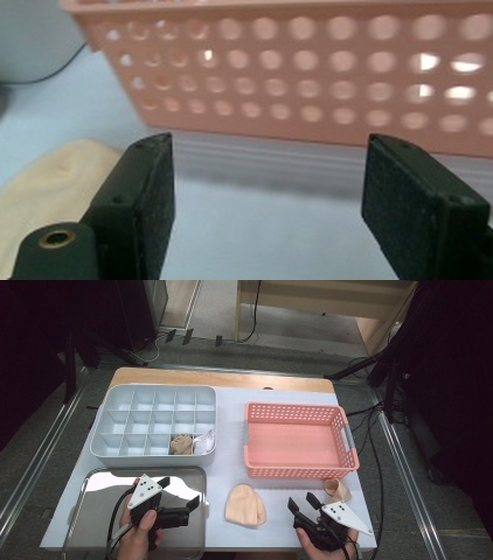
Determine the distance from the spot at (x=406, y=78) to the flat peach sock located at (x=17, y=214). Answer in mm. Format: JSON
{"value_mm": 189}
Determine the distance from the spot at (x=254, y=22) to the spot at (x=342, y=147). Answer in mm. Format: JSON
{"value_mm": 81}
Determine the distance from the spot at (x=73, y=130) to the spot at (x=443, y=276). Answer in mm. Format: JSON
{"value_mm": 234}
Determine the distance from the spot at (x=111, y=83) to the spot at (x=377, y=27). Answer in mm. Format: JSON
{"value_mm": 196}
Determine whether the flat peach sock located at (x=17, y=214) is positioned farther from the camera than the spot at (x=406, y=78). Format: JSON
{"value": true}
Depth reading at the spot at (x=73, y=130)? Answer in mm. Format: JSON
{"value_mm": 255}
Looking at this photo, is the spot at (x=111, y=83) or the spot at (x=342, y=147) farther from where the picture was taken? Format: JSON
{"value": "spot at (x=111, y=83)"}
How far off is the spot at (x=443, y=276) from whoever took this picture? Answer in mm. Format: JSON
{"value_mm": 74}
